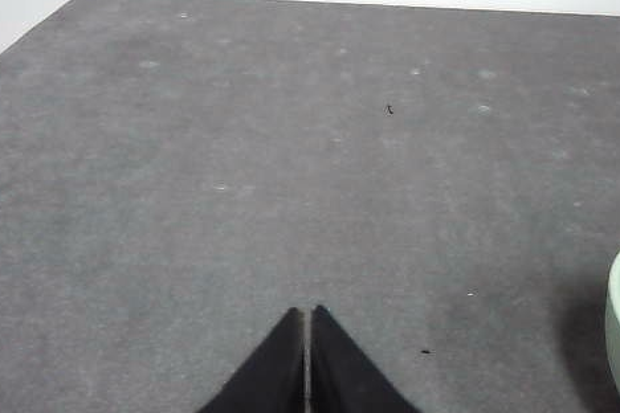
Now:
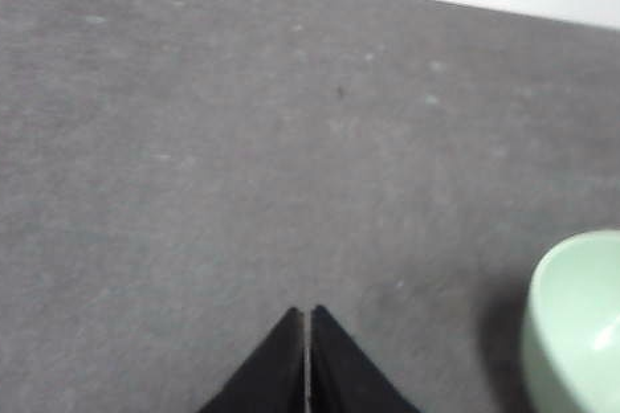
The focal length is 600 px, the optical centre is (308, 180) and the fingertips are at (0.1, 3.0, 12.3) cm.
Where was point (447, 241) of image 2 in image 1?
[515, 247]
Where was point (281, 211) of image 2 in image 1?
[341, 230]
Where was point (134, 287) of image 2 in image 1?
[205, 315]
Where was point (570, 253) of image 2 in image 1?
out of view
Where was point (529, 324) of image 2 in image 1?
[611, 324]
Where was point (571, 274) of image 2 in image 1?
out of view
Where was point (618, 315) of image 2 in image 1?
out of view
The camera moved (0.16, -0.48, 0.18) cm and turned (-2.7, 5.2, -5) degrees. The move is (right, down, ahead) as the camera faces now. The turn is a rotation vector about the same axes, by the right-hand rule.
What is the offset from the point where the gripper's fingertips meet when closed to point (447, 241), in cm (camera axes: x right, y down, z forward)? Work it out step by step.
Same point in image 1: (515, 247)
Lens distortion: small
Without the rotation = (515, 247) rotated by (2.7, -5.2, 5) degrees = (450, 232)
Parallax in y = 232 − 241 = -9 px, too small to triangulate
Depth by eye ≈ 34.4 cm
Right of the camera = (x − centre x) × depth ÷ focal length = (447 − 308) × 34.4 ÷ 600 = 8.0 cm
Down from the camera = (y − centre y) × depth ÷ focal length = (241 − 180) × 34.4 ÷ 600 = 3.5 cm
Offset = (right, down, depth) − fingertips = (8.0, 3.5, 34.4) − (0.1, 3.0, 12.3) = (7.9, 0.5, 22.1) cm
Between the fingers? no
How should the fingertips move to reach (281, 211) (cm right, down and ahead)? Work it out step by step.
Same point in image 1: (341, 230)
Lens distortion: small
Without the rotation = (341, 230) rotated by (2.7, -5.2, 5) degrees = (283, 202)
Parallax in y = 202 − 211 = -9 px, too small to triangulate
Depth by eye ≈ 34.2 cm
Right of the camera = (x − centre x) × depth ÷ focal length = (281 − 308) × 34.2 ÷ 600 = -1.5 cm
Down from the camera = (y − centre y) × depth ÷ focal length = (211 − 180) × 34.2 ÷ 600 = 1.8 cm
Offset = (right, down, depth) − fingertips = (-1.5, 1.8, 34.2) − (0.1, 3.0, 12.3) = (-1.6, -1.2, 21.9) cm
Between the fingers? no
